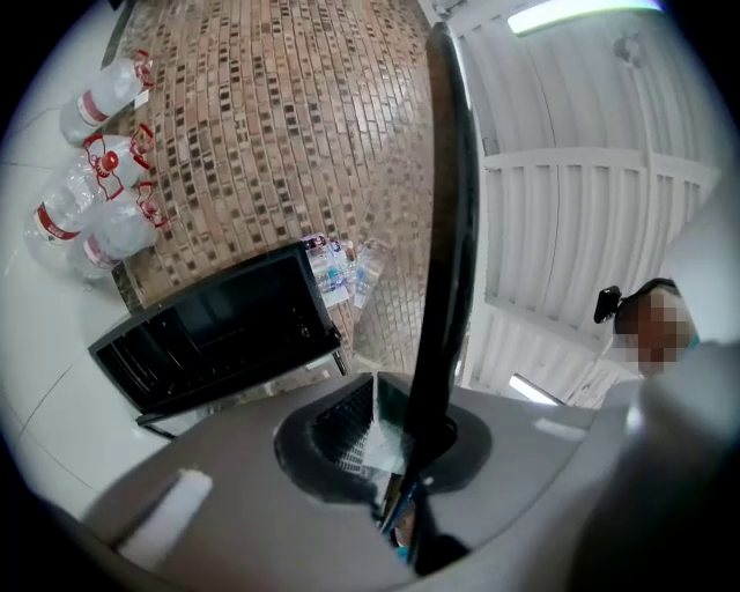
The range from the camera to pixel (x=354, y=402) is 8.2 centimetres.
